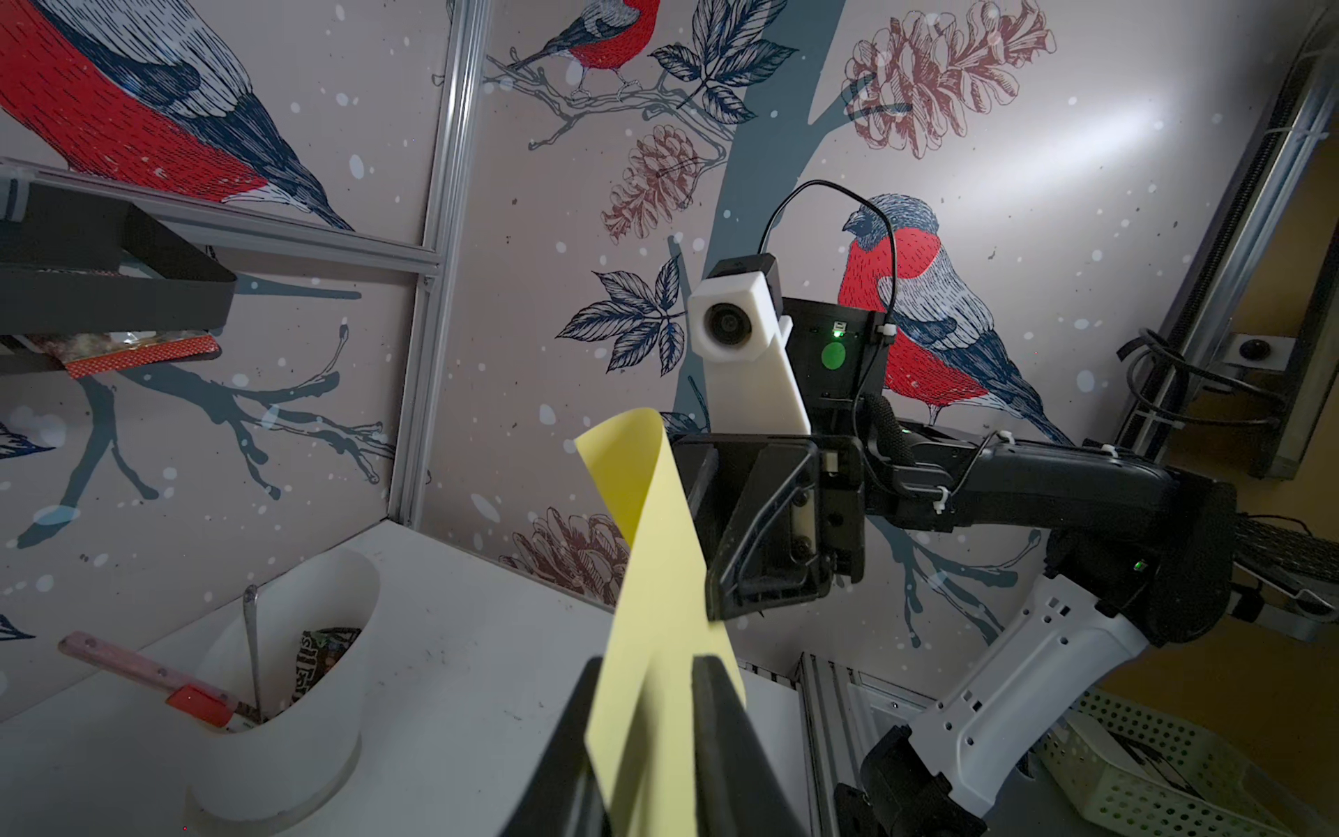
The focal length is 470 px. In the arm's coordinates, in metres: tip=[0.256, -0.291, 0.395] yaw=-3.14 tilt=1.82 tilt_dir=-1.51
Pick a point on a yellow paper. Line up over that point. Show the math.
Yellow paper: at (639, 727)
Where the gripper would land: (661, 674)
Gap right in the image ≈ -0.005 m
Gap up in the image ≈ -0.018 m
Image right, in the arm's axes = (cos(yaw), sin(yaw)) = (cos(-3.14), sin(-3.14)) = (-1.000, -0.002)
Image up, in the arm's axes = (-sin(yaw), cos(yaw)) = (0.002, -1.000)
Move = gap right · image right + gap up · image up = -0.005 · (-1.000, -0.002) + (-0.018) · (0.002, -1.000) = (0.005, 0.018) m
Target = tip + move = (0.256, -0.291) + (0.005, 0.018) = (0.261, -0.273) m
Length of the move = √(0.005² + 0.018²) = 0.019 m
Lined up to begin with (within 0.02 m)? 0.019 < 0.02, so yes
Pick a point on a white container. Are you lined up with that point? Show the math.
White container: at (258, 771)
Where the gripper would land: (661, 674)
Gap right in the image ≈ -0.234 m
Gap up in the image ≈ 0.196 m (measured parallel to the ground, though from here the point appears below the landing spot)
Image right, in the arm's axes = (cos(yaw), sin(yaw)) = (cos(-3.14), sin(-3.14)) = (-1.000, -0.002)
Image up, in the arm's axes = (-sin(yaw), cos(yaw)) = (0.002, -1.000)
Move = gap right · image right + gap up · image up = -0.234 · (-1.000, -0.002) + 0.196 · (0.002, -1.000) = (0.234, -0.196) m
Target = tip + move = (0.256, -0.291) + (0.234, -0.196) = (0.490, -0.487) m
Length of the move = √(0.234² + (-0.196)²) = 0.305 m
Lined up (within 0.02 m)? 0.305 ≥ 0.02, so no
